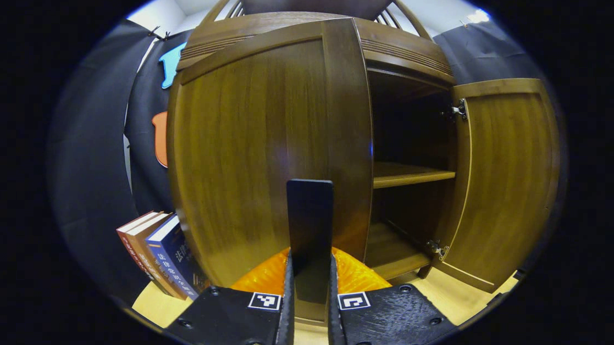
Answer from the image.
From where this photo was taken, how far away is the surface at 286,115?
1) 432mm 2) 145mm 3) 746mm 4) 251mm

2)

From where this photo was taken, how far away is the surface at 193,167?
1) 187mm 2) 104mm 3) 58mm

1)

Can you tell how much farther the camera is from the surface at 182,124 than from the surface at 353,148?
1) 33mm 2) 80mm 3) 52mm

3)

